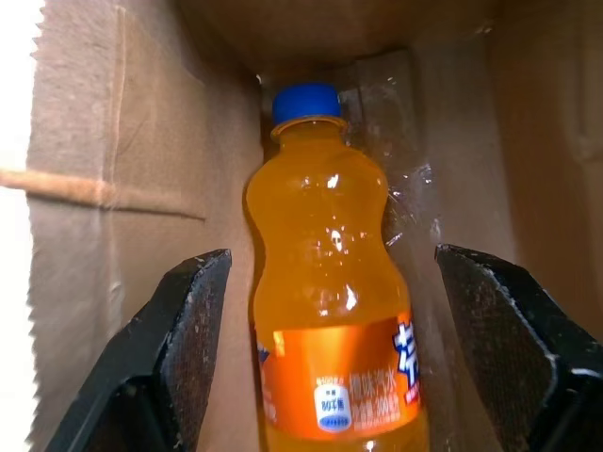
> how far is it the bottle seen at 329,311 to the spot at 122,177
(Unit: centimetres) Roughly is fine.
I'd say 8 centimetres.
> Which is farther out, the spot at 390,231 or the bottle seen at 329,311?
Looks like the spot at 390,231.
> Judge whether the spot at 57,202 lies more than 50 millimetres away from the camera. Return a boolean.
True
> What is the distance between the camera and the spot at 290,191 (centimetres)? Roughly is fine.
Roughly 14 centimetres from the viewpoint.
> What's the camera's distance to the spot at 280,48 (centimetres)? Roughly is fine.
15 centimetres or so.
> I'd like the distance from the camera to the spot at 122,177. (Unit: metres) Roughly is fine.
The spot at 122,177 sits about 0.08 metres away.
